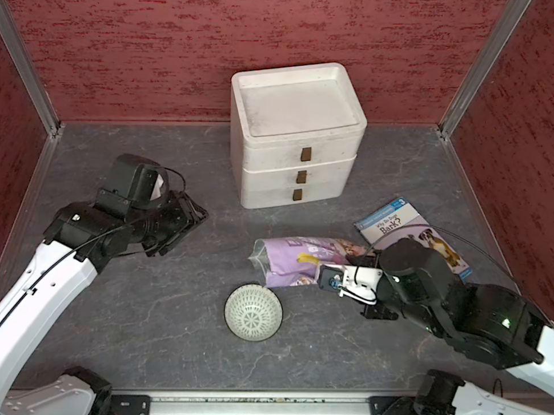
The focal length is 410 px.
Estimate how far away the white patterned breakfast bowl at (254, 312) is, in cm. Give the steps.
Real size ≈ 11.6 cm
Edge pixels: (233, 291), (274, 333)
Size in pixels = √((274 − 233)² + (333 − 291)²) = 59 px
Distance = focal length × real size / size in pixels = 410 × 11.6 / 59 = 80.6 cm
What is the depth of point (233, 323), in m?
0.847
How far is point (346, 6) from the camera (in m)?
0.970
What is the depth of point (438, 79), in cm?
114.2
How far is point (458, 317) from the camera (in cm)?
49.7
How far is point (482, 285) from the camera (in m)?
0.511
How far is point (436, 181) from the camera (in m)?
1.114
